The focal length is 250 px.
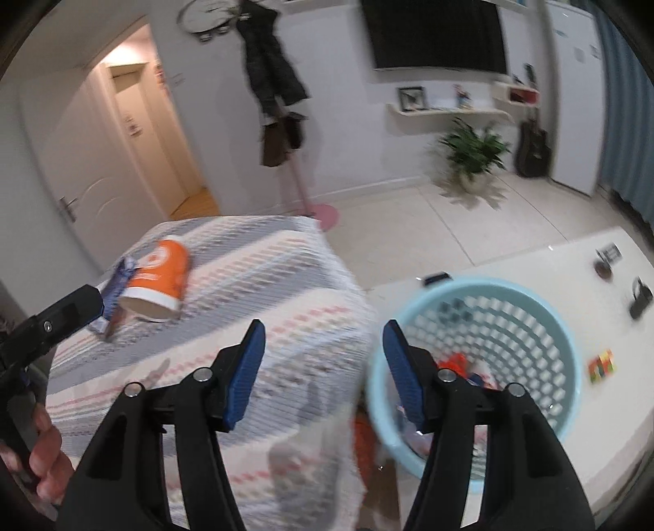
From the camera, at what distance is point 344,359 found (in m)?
0.21

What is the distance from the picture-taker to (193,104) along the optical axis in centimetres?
129.1

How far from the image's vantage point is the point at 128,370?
22.1 cm

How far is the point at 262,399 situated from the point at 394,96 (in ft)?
5.85

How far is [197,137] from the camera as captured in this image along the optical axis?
146.4 centimetres

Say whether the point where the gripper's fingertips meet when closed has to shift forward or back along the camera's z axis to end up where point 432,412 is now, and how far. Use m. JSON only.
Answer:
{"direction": "back", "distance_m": 0.069}

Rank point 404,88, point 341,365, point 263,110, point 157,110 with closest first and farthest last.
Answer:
point 341,365 < point 263,110 < point 404,88 < point 157,110

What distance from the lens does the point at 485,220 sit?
52.85 inches

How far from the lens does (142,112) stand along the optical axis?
2.01m

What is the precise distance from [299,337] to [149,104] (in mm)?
3575

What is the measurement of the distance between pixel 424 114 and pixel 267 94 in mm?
997

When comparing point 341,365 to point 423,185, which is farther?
point 423,185

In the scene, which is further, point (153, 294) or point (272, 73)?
point (272, 73)

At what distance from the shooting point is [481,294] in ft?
0.99

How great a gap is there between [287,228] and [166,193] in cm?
304.6

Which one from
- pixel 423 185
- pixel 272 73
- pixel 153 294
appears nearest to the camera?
pixel 153 294

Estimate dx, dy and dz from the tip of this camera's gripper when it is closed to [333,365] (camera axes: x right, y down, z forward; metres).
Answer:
(0.005, 0.047, 0.072)

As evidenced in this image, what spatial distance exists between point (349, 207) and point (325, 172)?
0.30 meters

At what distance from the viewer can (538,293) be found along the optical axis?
1.653 ft

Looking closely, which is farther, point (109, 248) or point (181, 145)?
point (181, 145)

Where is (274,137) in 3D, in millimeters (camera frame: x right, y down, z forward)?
(-282, -707, 1242)

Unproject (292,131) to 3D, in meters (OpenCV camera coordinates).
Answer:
(-0.189, -0.760, 1.282)

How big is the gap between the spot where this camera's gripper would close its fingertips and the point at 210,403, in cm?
7.6

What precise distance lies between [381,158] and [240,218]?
154.3cm

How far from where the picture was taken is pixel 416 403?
0.07 meters

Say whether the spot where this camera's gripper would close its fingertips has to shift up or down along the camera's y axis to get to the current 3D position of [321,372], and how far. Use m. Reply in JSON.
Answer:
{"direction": "down", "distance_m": 0.051}

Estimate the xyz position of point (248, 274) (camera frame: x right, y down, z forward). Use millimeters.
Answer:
(-95, 11, 299)
